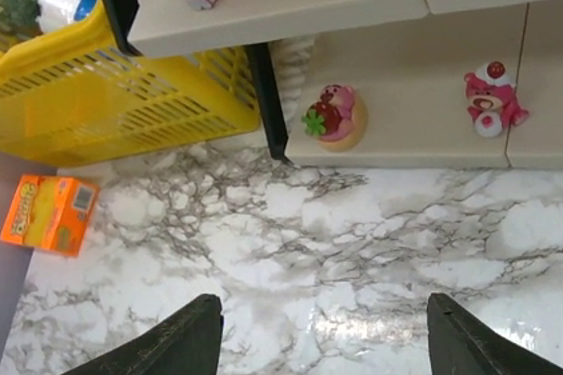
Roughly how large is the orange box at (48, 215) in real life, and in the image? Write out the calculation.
Real size ≈ 10.2 cm
Edges: (39, 248), (60, 176)
Size in the image = sqrt((60 - 39)^2 + (248 - 176)^2) = 75 px
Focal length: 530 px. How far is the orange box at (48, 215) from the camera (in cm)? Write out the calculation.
Depth = focal length * real size / size in the image = 530 * 10.2 / 75 = 72.1 cm
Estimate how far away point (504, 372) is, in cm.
8.8
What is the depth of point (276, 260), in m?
0.554
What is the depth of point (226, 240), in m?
0.597
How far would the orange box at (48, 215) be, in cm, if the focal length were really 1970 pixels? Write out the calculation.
Depth = focal length * real size / size in the image = 1970 * 10.2 / 75 = 267.9 cm
